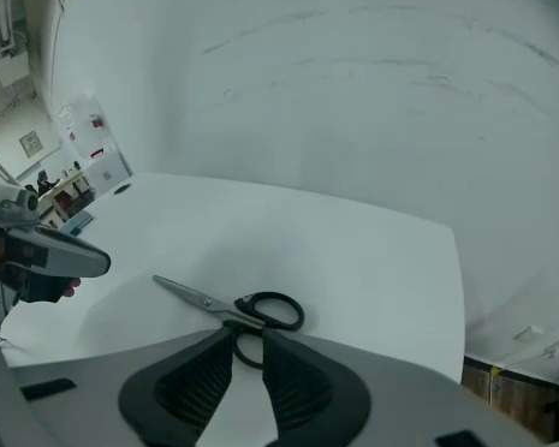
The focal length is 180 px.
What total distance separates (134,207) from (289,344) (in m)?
0.441

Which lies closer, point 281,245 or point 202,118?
point 281,245

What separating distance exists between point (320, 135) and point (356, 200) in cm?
18.5

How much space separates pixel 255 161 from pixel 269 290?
18.46 inches

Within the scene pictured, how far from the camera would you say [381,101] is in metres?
0.317

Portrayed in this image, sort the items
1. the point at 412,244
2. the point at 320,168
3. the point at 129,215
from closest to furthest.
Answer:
the point at 412,244
the point at 129,215
the point at 320,168

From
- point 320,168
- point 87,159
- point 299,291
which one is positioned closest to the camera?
point 299,291

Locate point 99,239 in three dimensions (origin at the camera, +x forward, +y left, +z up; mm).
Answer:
(259, 362, -27)

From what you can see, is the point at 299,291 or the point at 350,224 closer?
the point at 299,291

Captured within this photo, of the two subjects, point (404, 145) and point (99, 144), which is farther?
point (99, 144)

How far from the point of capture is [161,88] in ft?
1.704

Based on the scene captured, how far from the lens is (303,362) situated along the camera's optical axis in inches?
2.61

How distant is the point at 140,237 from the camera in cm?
25.1

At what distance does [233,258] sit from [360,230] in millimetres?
158

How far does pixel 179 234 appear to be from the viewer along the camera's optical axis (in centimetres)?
24.5

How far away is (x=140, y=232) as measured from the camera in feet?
0.858

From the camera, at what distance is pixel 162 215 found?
0.960ft

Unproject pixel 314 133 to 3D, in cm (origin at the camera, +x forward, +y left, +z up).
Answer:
(42.4, -8.8, 21.5)

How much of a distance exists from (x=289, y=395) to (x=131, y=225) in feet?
1.224

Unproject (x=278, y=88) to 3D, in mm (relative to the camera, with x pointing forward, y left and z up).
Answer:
(391, -8, 325)

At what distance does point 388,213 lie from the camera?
24.6 centimetres

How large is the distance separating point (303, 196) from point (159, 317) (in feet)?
0.844

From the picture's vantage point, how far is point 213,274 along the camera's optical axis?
0.186 m
